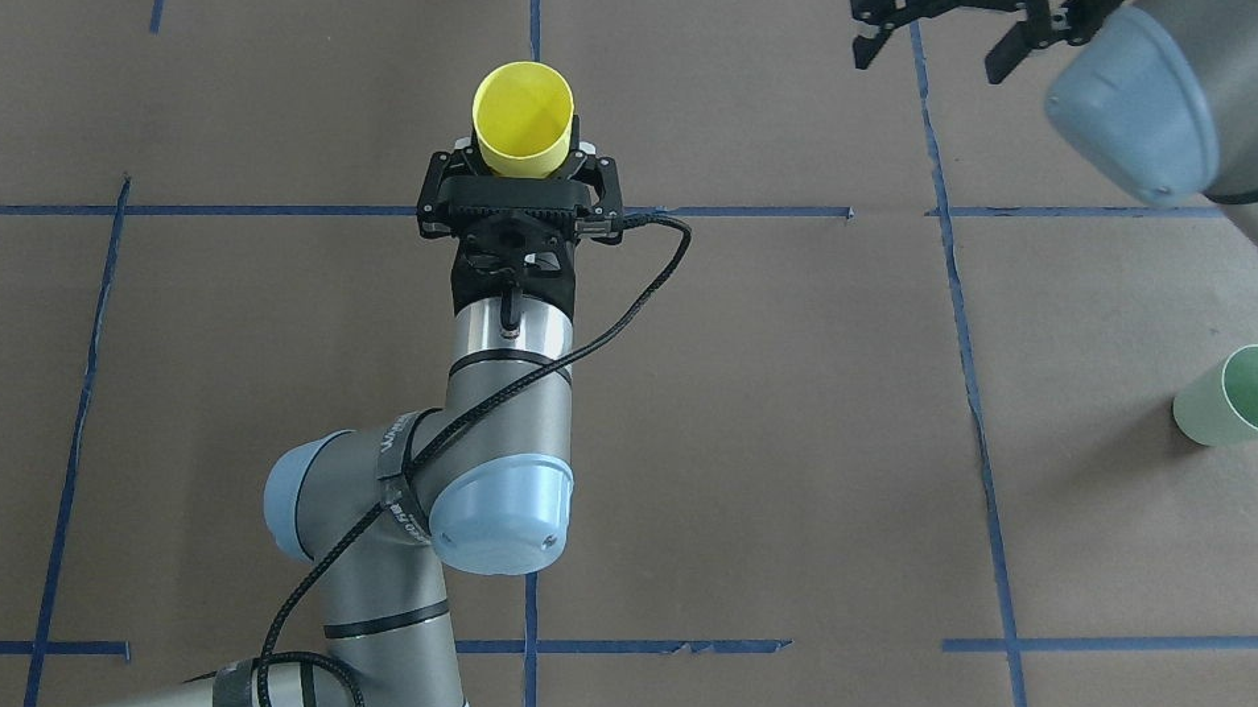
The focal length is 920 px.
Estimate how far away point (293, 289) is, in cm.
86.6
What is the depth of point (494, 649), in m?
0.760
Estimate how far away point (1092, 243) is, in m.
0.890
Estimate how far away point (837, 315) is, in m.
0.862
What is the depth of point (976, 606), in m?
0.768
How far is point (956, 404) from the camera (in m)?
0.830
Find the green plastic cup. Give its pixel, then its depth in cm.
(1207, 410), 78.2 cm
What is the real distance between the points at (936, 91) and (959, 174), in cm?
9.7
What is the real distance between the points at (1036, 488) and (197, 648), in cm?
72.4
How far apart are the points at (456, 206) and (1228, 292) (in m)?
0.772
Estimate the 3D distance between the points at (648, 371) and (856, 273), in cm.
22.3
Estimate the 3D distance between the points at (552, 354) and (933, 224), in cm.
52.1
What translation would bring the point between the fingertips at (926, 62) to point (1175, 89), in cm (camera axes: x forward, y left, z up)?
-23.9, 0.1, -7.7
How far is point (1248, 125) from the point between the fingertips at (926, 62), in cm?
25.6
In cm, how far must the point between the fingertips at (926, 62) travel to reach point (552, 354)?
30.7
